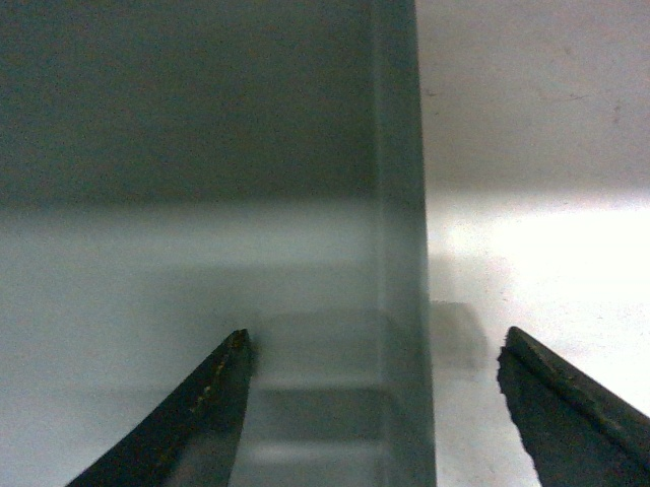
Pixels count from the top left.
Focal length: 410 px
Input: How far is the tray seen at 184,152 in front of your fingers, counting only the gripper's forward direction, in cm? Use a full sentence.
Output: The approach-axis offset between the TCP and the tray seen at 184,152 is 3.4 cm.
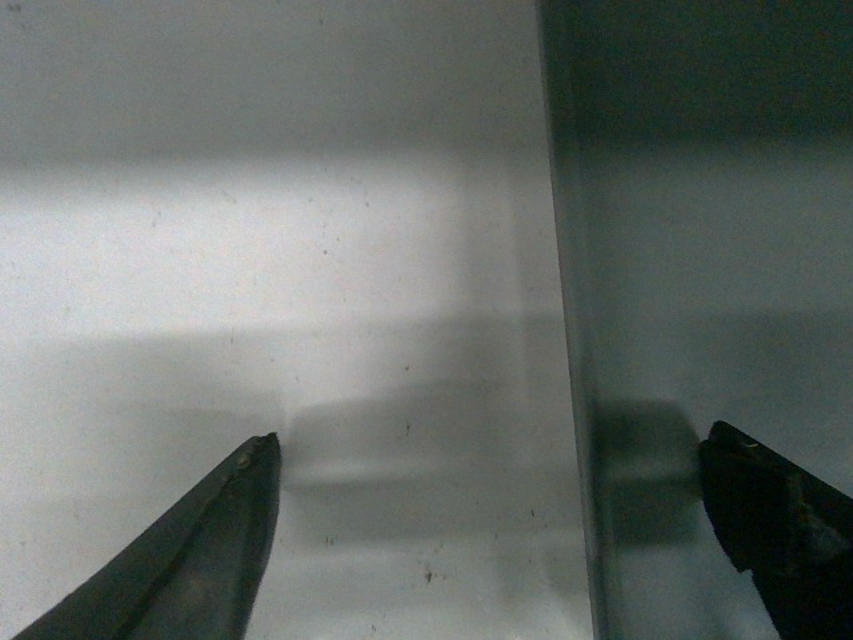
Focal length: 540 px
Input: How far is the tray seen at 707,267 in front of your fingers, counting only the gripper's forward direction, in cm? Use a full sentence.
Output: The approach-axis offset between the TCP and the tray seen at 707,267 is 2.9 cm.
